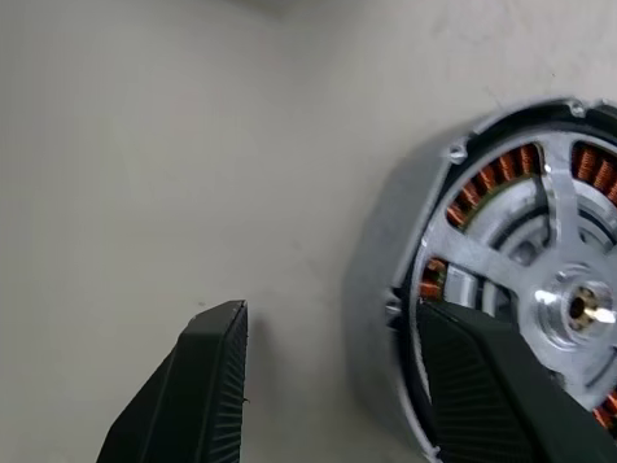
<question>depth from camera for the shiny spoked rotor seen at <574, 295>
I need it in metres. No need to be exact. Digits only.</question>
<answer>0.12</answer>
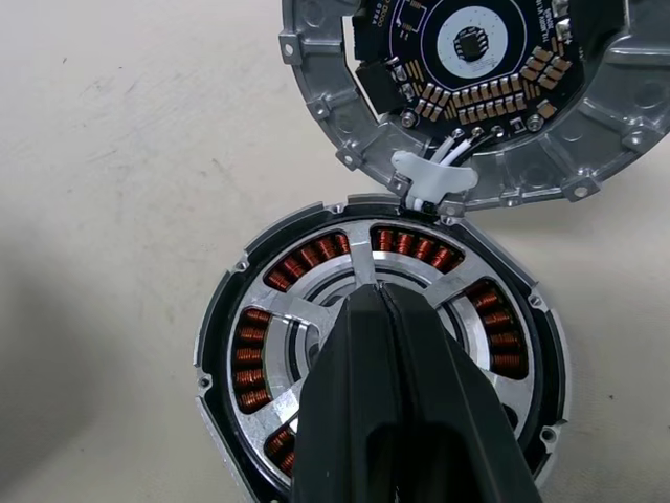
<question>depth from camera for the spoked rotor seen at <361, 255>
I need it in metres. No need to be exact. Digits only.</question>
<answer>0.12</answer>
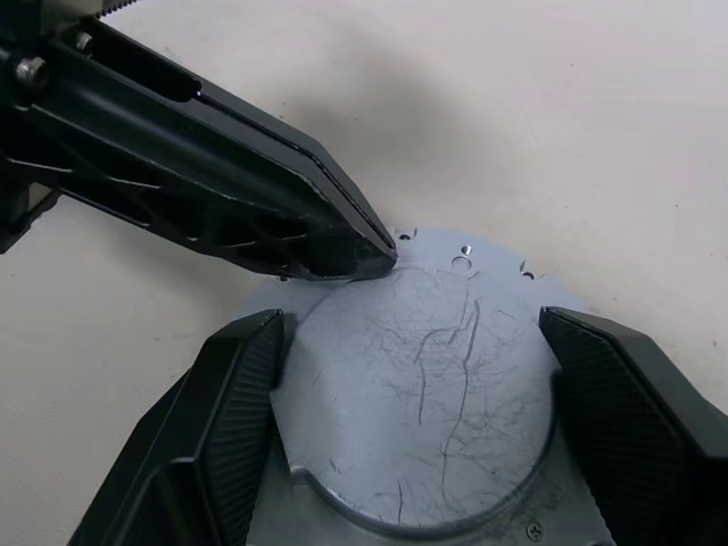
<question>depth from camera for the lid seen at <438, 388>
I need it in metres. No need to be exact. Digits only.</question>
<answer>0.09</answer>
